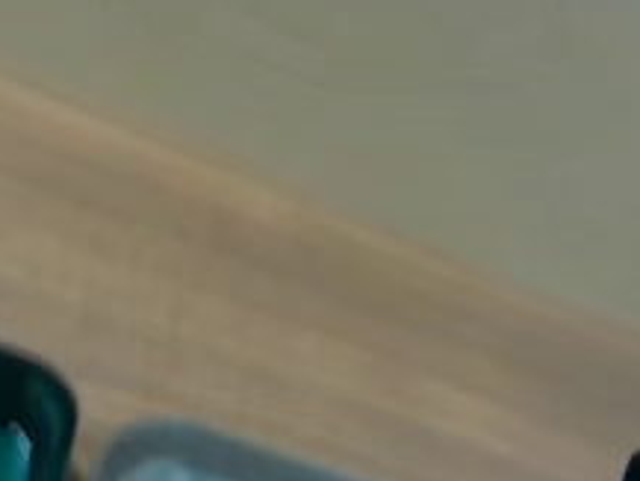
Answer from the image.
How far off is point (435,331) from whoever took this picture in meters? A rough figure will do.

0.63 meters

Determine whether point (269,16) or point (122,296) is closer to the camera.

point (122,296)

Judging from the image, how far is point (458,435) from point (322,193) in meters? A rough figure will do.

0.19 meters

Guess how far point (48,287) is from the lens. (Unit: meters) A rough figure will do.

0.49 meters

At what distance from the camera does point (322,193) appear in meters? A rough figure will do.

0.67 meters

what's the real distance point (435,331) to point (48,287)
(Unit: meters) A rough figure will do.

0.26 meters

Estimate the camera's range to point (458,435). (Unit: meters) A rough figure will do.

0.56 meters

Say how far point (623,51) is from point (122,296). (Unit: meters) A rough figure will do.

0.34 meters

